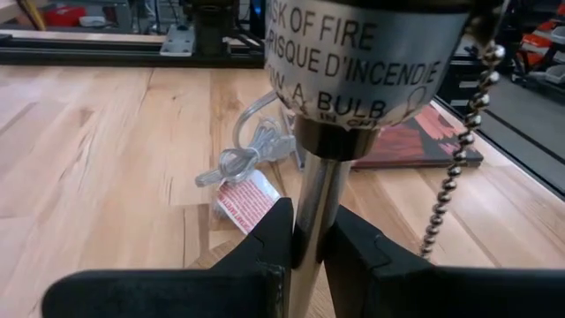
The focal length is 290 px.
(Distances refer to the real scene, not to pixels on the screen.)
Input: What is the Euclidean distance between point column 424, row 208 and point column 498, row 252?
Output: 6.7 cm
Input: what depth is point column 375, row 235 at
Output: 7.3 cm
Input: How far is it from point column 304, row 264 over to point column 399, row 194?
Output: 22.4 cm
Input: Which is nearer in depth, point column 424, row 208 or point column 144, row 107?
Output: point column 424, row 208
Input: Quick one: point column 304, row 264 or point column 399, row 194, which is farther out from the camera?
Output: point column 399, row 194
